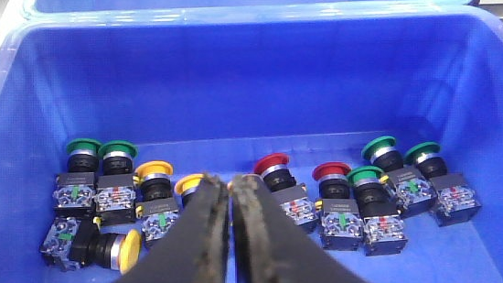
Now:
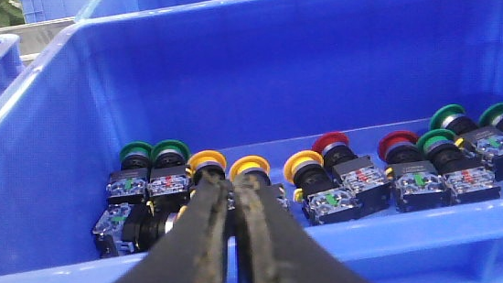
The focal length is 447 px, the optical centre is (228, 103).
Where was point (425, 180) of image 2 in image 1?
[348, 221]
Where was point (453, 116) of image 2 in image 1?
[385, 149]
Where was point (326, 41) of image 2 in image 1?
[285, 66]
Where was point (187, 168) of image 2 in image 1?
[135, 176]
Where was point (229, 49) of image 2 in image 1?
[187, 64]
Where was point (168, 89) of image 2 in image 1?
[120, 92]
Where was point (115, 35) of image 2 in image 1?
[66, 40]
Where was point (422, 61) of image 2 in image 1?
[370, 89]
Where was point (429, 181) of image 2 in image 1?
[350, 223]
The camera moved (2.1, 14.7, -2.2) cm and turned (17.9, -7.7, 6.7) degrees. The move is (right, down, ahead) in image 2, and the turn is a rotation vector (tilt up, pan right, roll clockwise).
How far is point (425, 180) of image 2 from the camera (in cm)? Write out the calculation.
Match in image 1: (348, 221)
Lens distortion: small
With the camera's turn undone = (348, 221) rotated by (-17.9, 7.7, -6.7) degrees = (464, 378)
Shift in y = 378 - 180 = 198 px
Pixels from centre = 378 - 103 = 275 px
Depth = (focal length · move down - pixels from centre · move ahead) / shift = (447 · 14.7 - 275 · (-2.2)) / 198 = (6570.9 - (-605)) / 198 = 7175.9 / 198 = 36.2 cm
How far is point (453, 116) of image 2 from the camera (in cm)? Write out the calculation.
Match in image 1: (385, 149)
Lens distortion: small
With the camera's turn undone = (385, 149) rotated by (-17.9, 7.7, -6.7) degrees = (487, 282)
Shift in y = 282 - 116 = 166 px
Pixels from centre = 282 - 103 = 179 px
Depth = (focal length · move down - pixels from centre · move ahead) / shift = (447 · 14.7 - 179 · (-2.2)) / 166 = (6570.9 - (-393.8)) / 166 = 6964.7 / 166 = 42.0 cm
